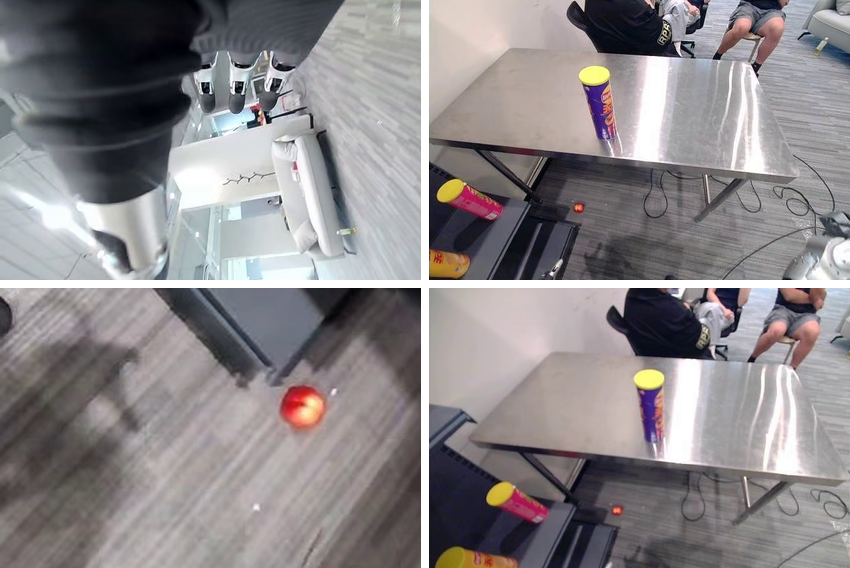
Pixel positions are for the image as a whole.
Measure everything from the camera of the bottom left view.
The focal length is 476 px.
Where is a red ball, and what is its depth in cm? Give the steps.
Pixel: (302, 408)
Endpoints: (280, 407), (327, 407)
Span in the image = 327 − 280 = 47 px
True span ≈ 6.1 cm
Distance from the camera = focal length × true span / span in the image = 476 × 6.1 / 47 = 61.8 cm
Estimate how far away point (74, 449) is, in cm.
57.5
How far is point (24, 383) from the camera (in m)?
0.556
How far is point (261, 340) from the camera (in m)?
0.502
